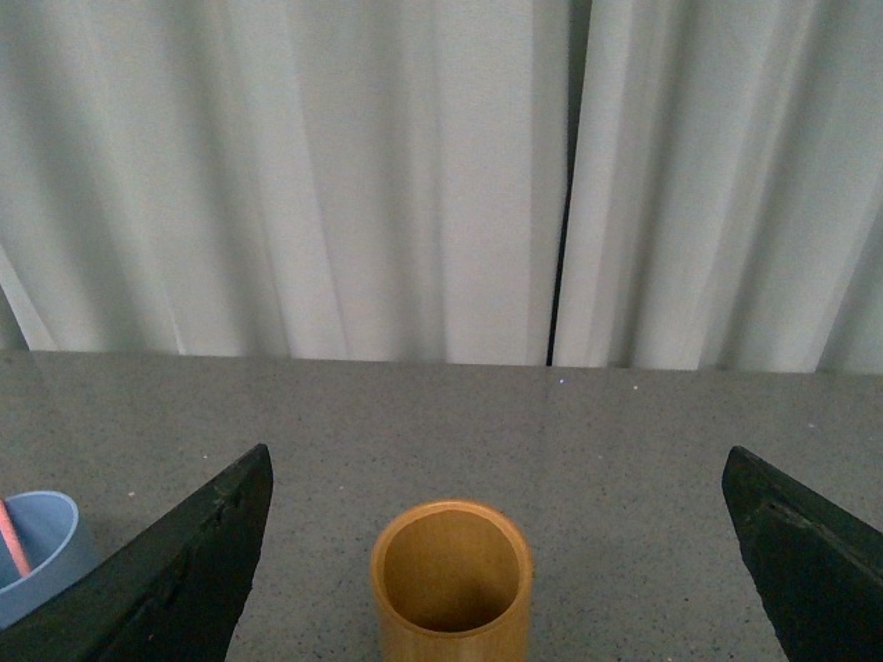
Question: How far do I shift left or right to line up with the pinkish-red chopstick at (7, 530) in cm? Round it.
Answer: Left 27cm

Question: How far must I push the gripper forward so the fingertips line up with the pinkish-red chopstick at (7, 530) in cm? Round it.
Answer: ~15cm

